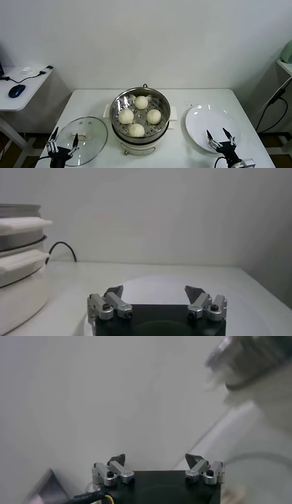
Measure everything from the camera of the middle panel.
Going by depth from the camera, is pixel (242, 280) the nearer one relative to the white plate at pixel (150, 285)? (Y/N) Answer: N
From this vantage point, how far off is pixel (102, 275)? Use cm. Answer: 53.5 centimeters
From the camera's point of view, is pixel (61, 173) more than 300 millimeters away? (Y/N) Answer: Y
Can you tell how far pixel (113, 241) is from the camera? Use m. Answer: 0.625 meters
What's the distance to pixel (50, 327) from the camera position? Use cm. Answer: 30.5 centimeters
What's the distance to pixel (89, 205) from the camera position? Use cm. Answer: 59.8 centimeters
